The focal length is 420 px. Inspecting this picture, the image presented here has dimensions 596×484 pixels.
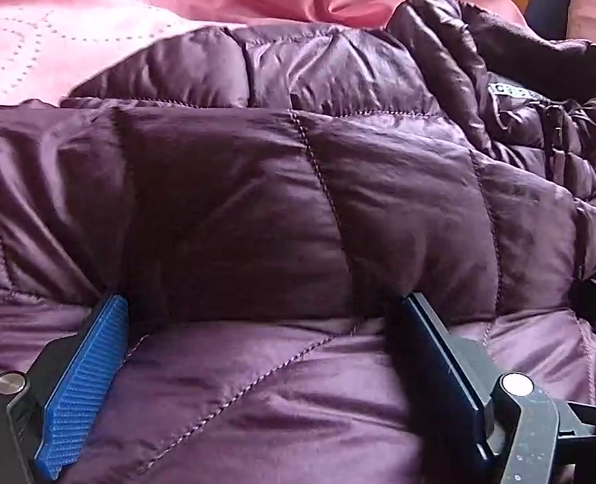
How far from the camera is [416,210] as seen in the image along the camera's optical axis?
11.5 cm

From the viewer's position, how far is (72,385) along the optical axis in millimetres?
74

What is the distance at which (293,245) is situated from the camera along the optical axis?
0.358ft

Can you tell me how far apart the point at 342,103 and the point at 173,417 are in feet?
0.39

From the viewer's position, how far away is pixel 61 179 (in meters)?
0.11

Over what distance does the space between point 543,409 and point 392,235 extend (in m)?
0.06

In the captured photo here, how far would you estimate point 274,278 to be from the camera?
11.0 cm

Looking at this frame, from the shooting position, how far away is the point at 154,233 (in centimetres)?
11.2

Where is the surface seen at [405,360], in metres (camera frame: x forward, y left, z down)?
(0.103, -0.028, 0.031)

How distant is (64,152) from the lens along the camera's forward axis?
111 mm

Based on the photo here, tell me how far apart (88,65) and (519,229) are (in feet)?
0.71

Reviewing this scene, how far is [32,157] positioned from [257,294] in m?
0.08

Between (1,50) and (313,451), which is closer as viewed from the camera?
(313,451)

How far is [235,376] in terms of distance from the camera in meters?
0.10

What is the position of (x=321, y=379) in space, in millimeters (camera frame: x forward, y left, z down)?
(97, -6, 33)

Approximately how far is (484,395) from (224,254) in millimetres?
73

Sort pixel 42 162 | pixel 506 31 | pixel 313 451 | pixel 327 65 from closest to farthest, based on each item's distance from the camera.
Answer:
1. pixel 313 451
2. pixel 42 162
3. pixel 327 65
4. pixel 506 31

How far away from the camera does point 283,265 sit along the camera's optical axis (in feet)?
0.36

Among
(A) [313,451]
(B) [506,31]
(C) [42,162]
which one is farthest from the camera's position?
(B) [506,31]

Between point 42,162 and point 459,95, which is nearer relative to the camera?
point 42,162

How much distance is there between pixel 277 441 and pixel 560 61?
10.12 inches

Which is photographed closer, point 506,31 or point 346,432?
point 346,432

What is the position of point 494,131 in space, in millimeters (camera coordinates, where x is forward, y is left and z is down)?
(173, -91, -48)
